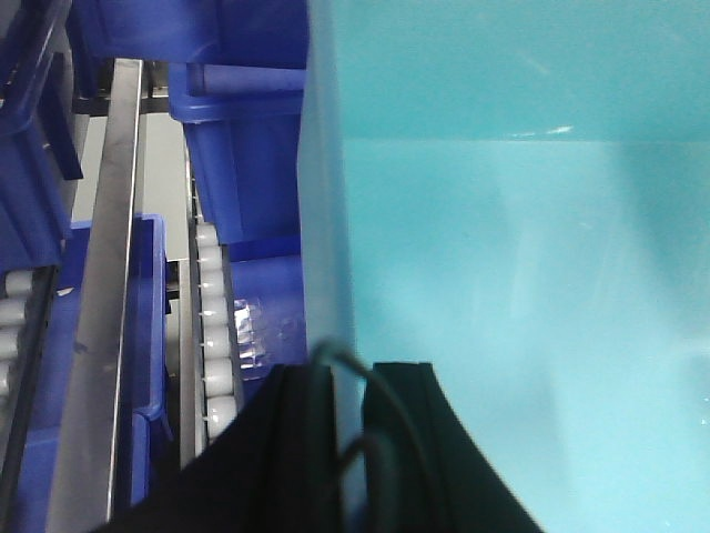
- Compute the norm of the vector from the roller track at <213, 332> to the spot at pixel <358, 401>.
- About 0.418 meters.
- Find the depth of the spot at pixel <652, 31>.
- About 0.235 meters.
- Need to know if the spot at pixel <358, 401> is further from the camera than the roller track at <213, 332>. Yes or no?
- No.
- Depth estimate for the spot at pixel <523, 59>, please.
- About 0.243 meters.
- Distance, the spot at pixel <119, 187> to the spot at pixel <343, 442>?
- About 0.497 meters.
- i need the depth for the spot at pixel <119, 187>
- About 0.539 meters.
